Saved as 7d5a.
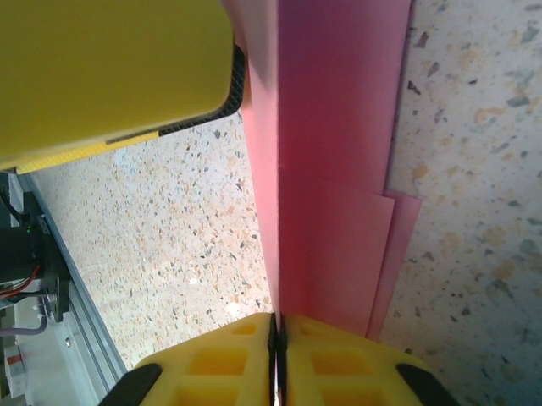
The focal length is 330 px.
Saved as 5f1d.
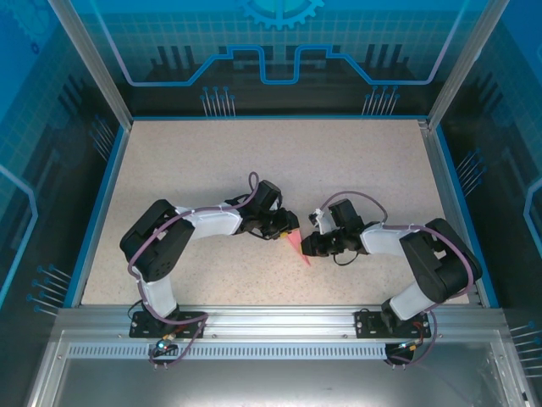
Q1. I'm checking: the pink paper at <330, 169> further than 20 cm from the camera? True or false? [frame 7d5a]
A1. False.

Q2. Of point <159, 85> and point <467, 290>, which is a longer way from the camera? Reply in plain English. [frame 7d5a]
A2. Comparing how far point <159, 85> and point <467, 290> are from the camera, the farther is point <467, 290>.

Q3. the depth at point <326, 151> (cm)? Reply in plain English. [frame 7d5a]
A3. Along the camera's viewing axis, point <326, 151> is 8.1 cm out.

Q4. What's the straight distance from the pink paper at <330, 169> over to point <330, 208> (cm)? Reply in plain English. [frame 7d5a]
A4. Going straight from the pink paper at <330, 169> to point <330, 208> covers 1.0 cm.

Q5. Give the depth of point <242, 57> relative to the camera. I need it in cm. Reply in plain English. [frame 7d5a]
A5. From the lens, point <242, 57> is about 7.8 cm away.

